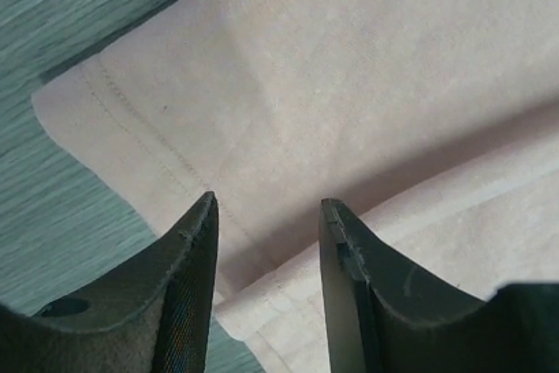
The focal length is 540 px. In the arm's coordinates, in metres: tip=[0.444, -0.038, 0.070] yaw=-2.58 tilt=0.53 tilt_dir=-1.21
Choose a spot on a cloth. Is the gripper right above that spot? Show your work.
Cloth: pixel (469, 55)
Going straight down, the gripper lands at: (256, 138)
Offset right in the picture ≈ 0.078 m
Offset up in the picture ≈ 0.029 m
Picture right, in the arm's axes = (cos(yaw), sin(yaw)) = (cos(-2.58), sin(-2.58)) = (-0.846, -0.533)
Picture up, in the arm's axes = (-sin(yaw), cos(yaw)) = (0.533, -0.846)
Move = offset right × picture right + offset up × picture up = 0.078 × (-0.846, -0.533) + 0.029 × (0.533, -0.846) = (-0.051, -0.066) m
Goal = tip + move = (0.444, -0.038) + (-0.051, -0.066) = (0.393, -0.104) m
Distance to move = √((-0.051)² + (-0.066)²) = 0.083 m
Lined up (within 0.02 m)? 0.083 ≥ 0.02, so no
